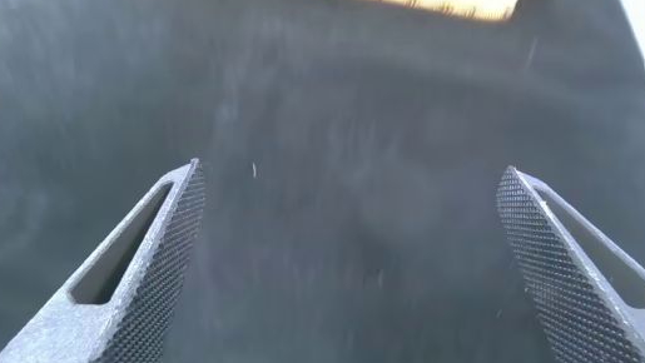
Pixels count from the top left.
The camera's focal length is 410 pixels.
Given 80 cm, is the surface at (431, 49) nearer the camera than that?
Yep.
Is the surface at (213, 45) more remote from the camera than the surface at (118, 319)?
Yep.
Next, the distance between the surface at (213, 45) and the surface at (431, 49).
The distance is about 18.8 cm.
How much greater is the camera distance to the surface at (325, 281) than to the surface at (594, 297)?
The surface at (325, 281) sits 15.8 cm further back.
